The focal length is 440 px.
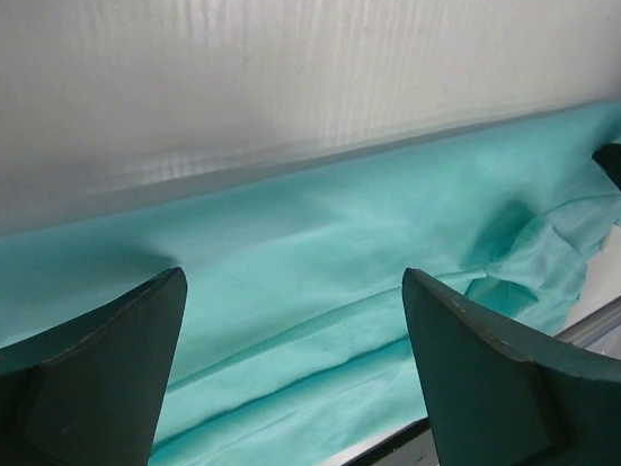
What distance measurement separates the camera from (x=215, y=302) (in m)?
0.169

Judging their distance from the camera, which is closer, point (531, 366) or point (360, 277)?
point (531, 366)

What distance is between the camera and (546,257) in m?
0.286

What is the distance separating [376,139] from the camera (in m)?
0.174

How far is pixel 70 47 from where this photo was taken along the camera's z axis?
0.101 meters

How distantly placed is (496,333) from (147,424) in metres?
0.088

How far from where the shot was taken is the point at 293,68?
0.446ft

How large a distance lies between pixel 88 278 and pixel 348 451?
262mm

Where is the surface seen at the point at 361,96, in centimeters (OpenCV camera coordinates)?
(1.8, -4.8, 15.6)

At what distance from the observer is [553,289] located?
12.46 inches

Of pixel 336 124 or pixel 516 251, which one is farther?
pixel 516 251

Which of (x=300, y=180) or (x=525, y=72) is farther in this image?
(x=525, y=72)

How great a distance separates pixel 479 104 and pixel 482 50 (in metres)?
0.025

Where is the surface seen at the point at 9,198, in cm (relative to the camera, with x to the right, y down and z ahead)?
(-7.9, -0.9, 11.3)

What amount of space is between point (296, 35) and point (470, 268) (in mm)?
187

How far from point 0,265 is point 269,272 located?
90 millimetres

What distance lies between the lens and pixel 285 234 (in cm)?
16.7

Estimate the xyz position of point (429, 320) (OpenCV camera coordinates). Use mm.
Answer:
(32, 23, 122)

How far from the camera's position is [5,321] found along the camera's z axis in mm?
127

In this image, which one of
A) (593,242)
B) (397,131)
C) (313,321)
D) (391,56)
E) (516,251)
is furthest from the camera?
(593,242)

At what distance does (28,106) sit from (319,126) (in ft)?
0.288

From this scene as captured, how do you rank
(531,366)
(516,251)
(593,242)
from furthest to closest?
(593,242), (516,251), (531,366)

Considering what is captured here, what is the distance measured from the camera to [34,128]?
107 millimetres
